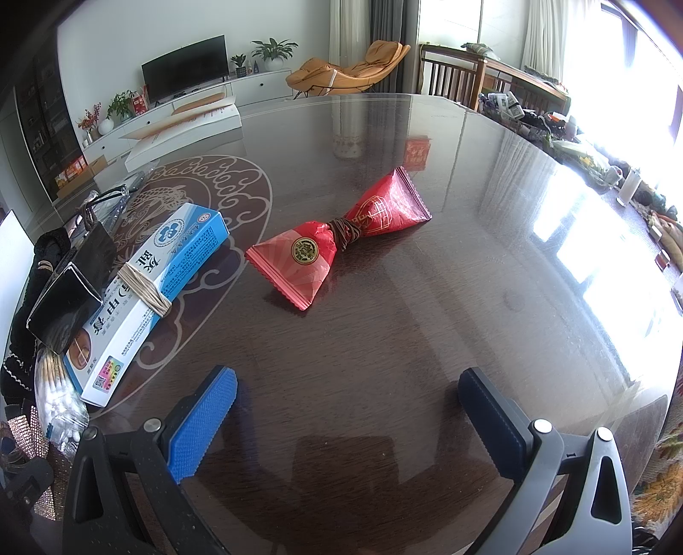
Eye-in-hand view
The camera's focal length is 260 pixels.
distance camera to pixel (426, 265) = 0.159 metres
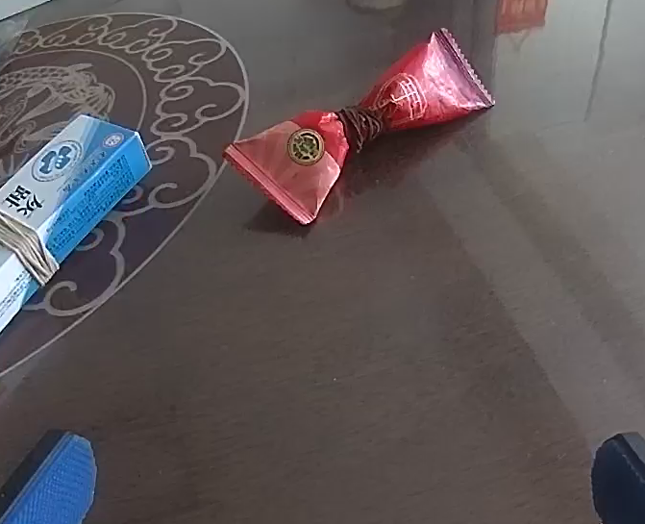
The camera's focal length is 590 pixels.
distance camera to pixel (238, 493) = 0.164 metres
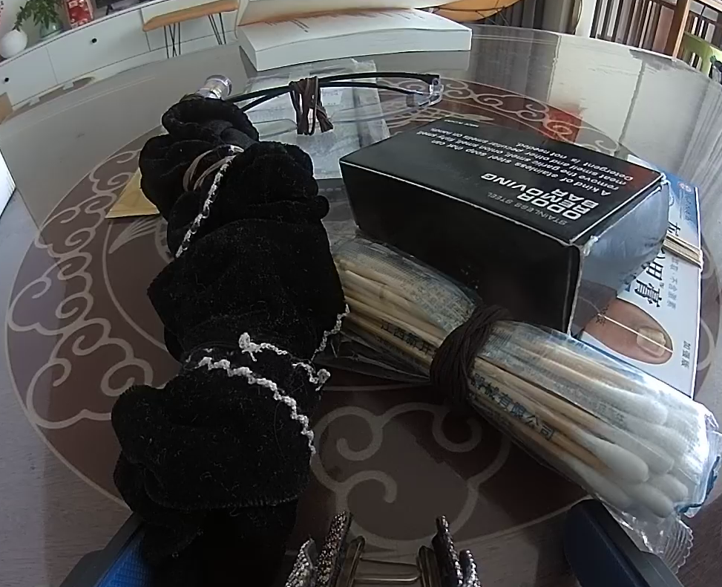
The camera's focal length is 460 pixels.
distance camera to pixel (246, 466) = 0.084 metres
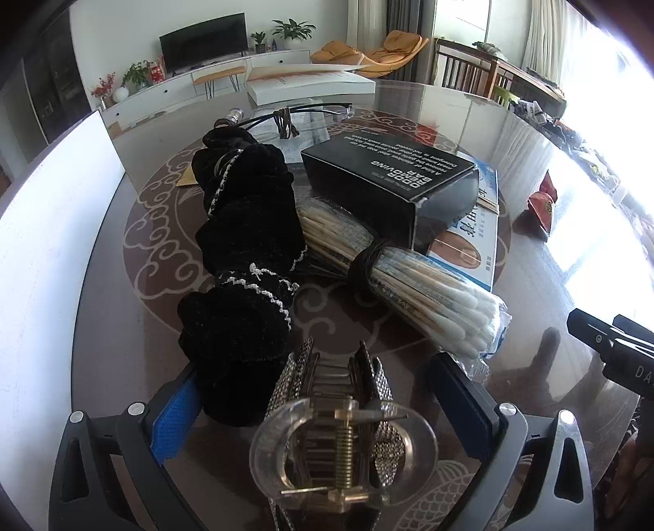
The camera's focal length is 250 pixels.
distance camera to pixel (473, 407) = 0.068 metres
